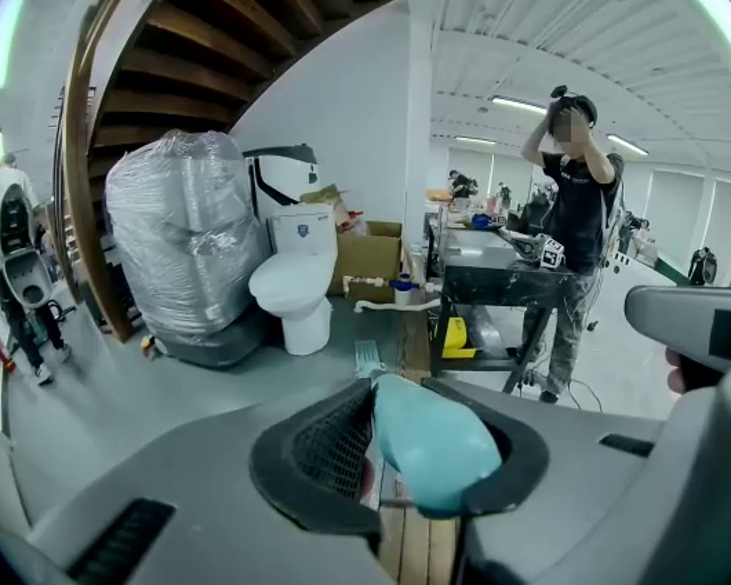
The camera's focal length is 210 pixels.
Along the viewing direction, how far away is pixel [573, 293] (m)?
=> 0.9 m
How far back from the lens is pixel [385, 244] (m)?
=> 1.6 m
Give me the range from the camera to pixel [541, 293]. Give it in m.
=> 0.8 m
